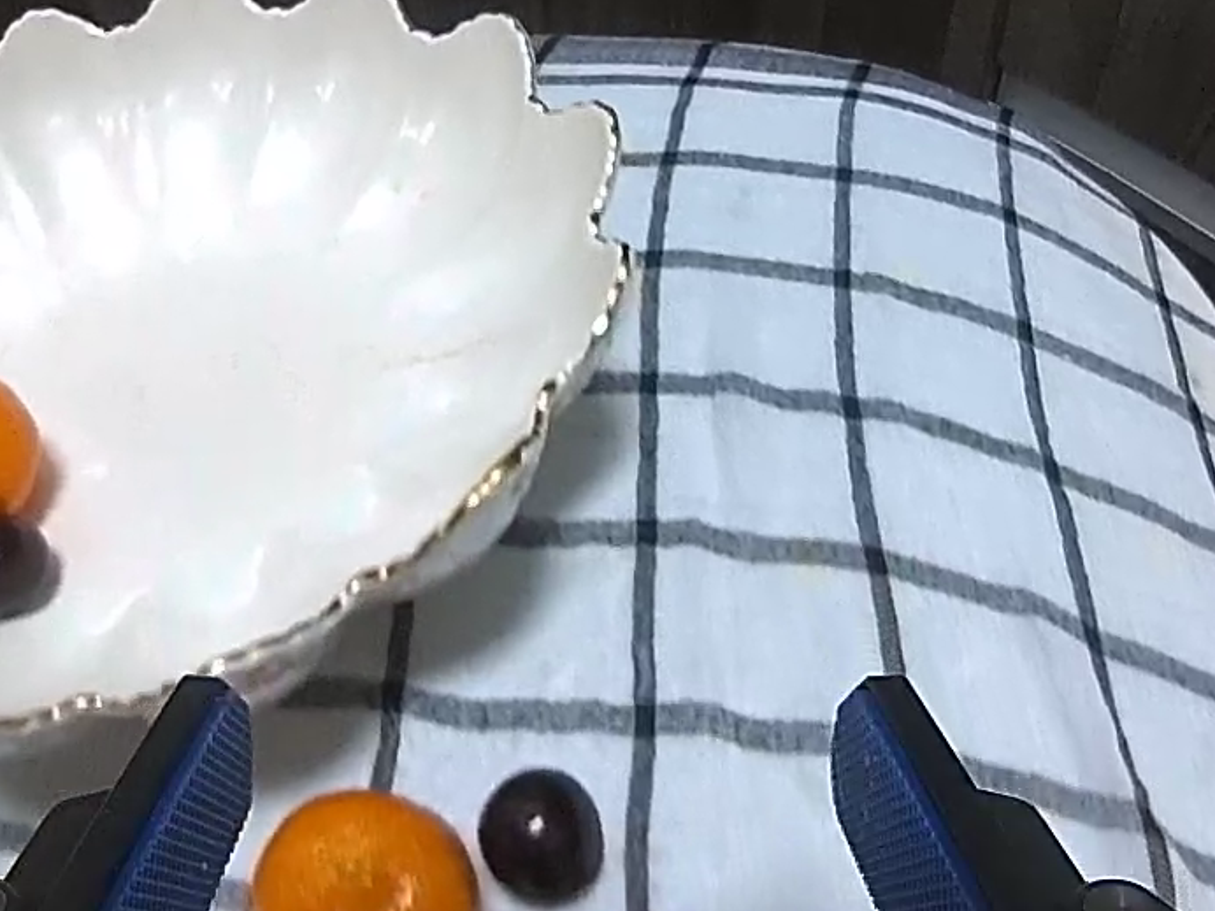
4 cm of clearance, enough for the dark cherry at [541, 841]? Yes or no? yes
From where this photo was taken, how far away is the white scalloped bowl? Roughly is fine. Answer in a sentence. The white scalloped bowl lies at roughly 34 cm from the camera.
